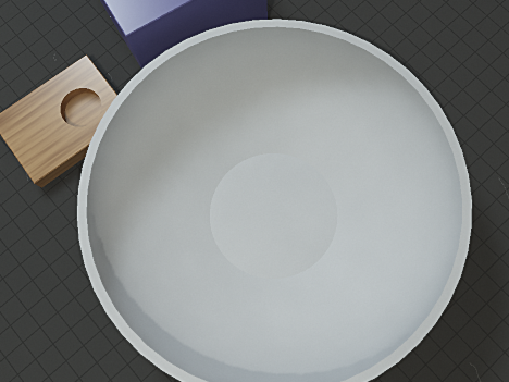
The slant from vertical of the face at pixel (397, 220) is 61°.
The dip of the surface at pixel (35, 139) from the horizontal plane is 0°.
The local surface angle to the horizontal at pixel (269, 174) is 0°.
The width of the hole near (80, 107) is 2.6 cm.
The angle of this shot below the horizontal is 76°.
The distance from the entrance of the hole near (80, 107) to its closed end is 0.7 cm.
